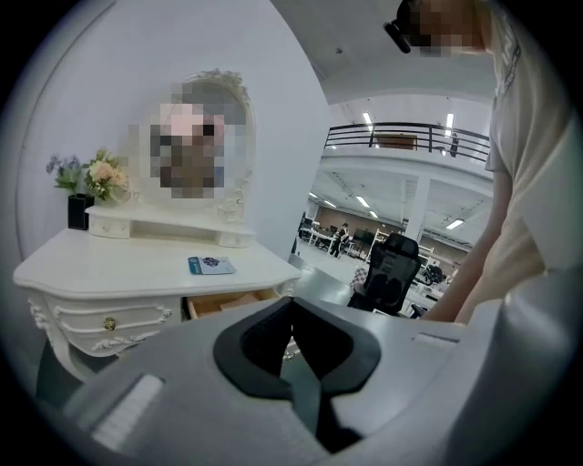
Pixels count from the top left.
Question: Find the open drawer and give the pixel.
Answer: (229, 301)

Question: The surface at (218, 278) vs the surface at (250, 239): is the first one nearer the camera? Yes or no?
Answer: yes

Question: From the camera, how far is the surface at (231, 269) (meters)?
Answer: about 0.468 metres

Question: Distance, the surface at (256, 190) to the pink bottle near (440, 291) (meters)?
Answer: There isn't a pink bottle in this view.

